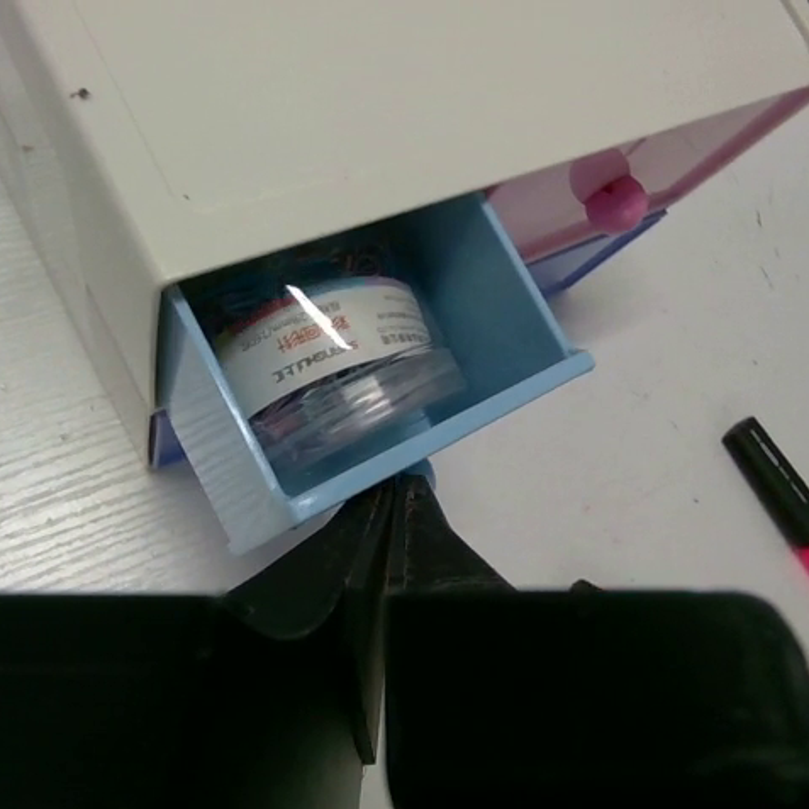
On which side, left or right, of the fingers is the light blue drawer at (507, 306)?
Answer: right
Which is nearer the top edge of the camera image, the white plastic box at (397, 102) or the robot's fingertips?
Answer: the white plastic box at (397, 102)
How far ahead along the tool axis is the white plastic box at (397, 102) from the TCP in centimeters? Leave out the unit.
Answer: 6
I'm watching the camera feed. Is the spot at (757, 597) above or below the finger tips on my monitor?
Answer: below
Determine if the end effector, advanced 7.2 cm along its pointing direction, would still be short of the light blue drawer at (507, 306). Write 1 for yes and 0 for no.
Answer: 0
